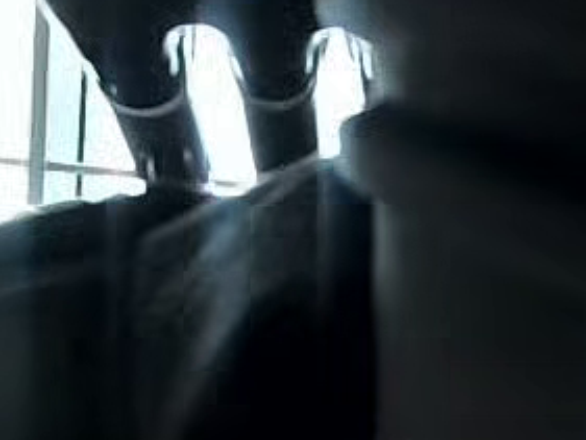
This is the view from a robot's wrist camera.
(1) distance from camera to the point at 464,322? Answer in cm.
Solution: about 6.2 centimetres
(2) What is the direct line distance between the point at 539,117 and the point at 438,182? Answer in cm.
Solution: about 1.0 centimetres
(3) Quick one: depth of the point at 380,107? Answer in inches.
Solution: about 2.5 inches
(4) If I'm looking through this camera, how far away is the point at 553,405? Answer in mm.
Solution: about 60 millimetres
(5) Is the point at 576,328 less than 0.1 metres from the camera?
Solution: yes
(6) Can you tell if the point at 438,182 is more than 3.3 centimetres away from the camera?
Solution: yes
